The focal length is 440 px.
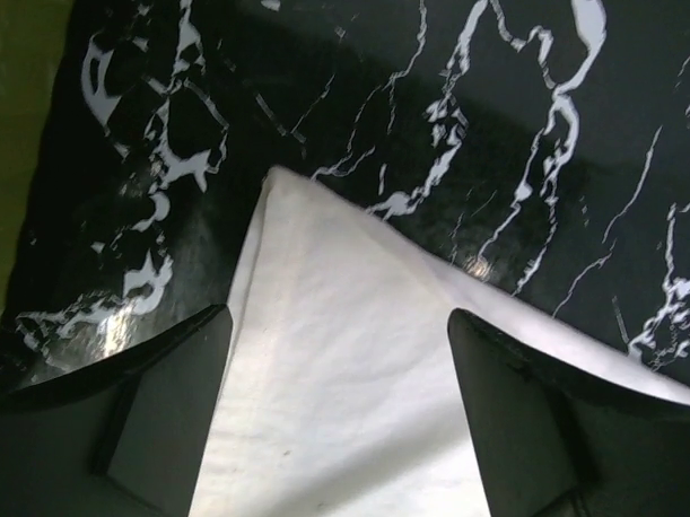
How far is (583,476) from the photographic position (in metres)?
0.07

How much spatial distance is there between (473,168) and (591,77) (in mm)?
60

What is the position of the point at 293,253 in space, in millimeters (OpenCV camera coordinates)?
(-21, -2, 180)

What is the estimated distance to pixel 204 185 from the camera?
16.6cm

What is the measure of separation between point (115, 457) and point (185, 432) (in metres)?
0.03

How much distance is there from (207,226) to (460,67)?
0.379ft

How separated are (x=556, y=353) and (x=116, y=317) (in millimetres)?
202

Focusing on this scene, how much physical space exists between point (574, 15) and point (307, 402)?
0.20m

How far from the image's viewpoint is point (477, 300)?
0.661 ft

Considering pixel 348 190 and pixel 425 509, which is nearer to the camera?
pixel 348 190

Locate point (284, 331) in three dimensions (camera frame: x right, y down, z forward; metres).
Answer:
(-0.026, 0.031, 0.190)

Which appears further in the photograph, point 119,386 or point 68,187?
point 68,187

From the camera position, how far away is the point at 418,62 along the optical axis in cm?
16.6

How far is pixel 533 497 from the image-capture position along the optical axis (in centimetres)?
8.6

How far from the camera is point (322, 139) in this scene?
6.63 inches

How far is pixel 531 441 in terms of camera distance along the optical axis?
0.287ft

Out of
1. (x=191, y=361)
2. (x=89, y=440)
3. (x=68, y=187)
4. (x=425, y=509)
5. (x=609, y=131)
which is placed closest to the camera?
(x=89, y=440)

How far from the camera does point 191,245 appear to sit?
0.17 m

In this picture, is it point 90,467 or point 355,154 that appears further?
point 355,154

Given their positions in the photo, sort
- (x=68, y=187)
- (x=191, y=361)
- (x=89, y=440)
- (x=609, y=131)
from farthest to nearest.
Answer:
1. (x=609, y=131)
2. (x=68, y=187)
3. (x=191, y=361)
4. (x=89, y=440)

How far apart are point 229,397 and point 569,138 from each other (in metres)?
0.18

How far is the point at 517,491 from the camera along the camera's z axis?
9.3 cm

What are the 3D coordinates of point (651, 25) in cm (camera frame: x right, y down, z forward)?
(12.3, -9.4, 17.6)
